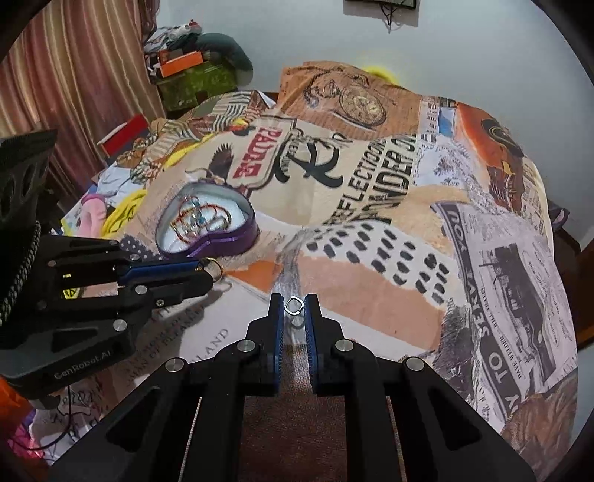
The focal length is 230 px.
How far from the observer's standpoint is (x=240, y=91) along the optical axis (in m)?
1.514

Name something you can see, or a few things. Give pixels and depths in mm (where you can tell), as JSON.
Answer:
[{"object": "small silver ring", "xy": [295, 306]}, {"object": "gold ring", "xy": [214, 268]}, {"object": "heart-shaped tin", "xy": [238, 237], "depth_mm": 208}, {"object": "striped curtain", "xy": [74, 74]}]

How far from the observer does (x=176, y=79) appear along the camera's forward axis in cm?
109.9

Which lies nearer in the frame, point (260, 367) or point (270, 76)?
point (260, 367)

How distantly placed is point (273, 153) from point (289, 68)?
1.353 feet

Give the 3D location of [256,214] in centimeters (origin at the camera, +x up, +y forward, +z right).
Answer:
(3.5, 25.7, -3.8)

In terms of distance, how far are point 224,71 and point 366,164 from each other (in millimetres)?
1621

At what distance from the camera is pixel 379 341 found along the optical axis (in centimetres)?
12.7

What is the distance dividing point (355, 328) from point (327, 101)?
1.706 ft

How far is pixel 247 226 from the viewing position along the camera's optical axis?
0.208 meters

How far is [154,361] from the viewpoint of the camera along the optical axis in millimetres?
115

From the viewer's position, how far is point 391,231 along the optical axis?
0.571ft

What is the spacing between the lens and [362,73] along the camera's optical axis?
1.721 feet

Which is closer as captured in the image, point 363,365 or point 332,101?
point 363,365

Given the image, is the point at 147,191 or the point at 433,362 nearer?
the point at 433,362

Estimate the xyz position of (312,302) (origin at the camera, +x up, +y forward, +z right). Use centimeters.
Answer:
(-2.8, 11.2, 1.1)

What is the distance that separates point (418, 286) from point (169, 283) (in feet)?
0.550

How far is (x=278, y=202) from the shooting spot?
0.262m
